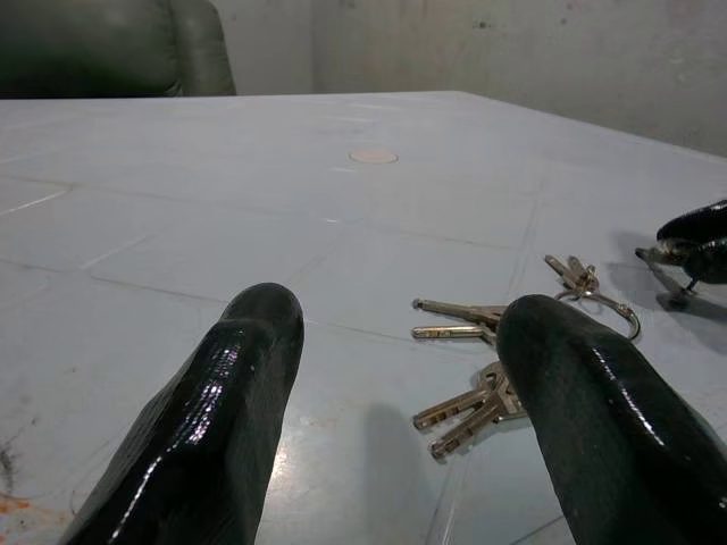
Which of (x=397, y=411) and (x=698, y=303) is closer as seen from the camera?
(x=397, y=411)

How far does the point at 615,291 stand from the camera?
10.17 inches

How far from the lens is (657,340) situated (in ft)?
0.730

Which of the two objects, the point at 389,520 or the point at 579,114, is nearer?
the point at 389,520

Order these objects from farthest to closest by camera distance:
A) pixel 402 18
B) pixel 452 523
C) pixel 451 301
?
pixel 402 18, pixel 451 301, pixel 452 523

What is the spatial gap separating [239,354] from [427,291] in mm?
188

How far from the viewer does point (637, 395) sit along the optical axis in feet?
0.210

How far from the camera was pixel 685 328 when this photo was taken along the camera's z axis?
231 mm

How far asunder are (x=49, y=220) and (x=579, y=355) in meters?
0.348

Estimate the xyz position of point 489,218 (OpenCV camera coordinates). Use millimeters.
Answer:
(88, -40, 342)

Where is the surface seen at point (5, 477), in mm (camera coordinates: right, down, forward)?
(-117, 65, 148)

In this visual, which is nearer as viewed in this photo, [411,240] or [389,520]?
[389,520]

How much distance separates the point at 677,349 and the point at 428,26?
1.068m

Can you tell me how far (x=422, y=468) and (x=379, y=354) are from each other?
0.058 metres

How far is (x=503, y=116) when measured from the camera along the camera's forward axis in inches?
30.04

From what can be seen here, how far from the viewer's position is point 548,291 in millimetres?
255

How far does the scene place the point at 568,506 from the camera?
77 mm

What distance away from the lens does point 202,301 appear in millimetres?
236

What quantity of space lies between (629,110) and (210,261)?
847 mm

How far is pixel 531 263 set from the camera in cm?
28.2

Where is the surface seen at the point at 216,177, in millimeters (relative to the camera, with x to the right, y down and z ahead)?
(-132, -82, 397)

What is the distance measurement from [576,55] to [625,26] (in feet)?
0.280

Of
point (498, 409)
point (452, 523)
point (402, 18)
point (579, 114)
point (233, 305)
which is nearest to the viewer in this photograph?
point (233, 305)
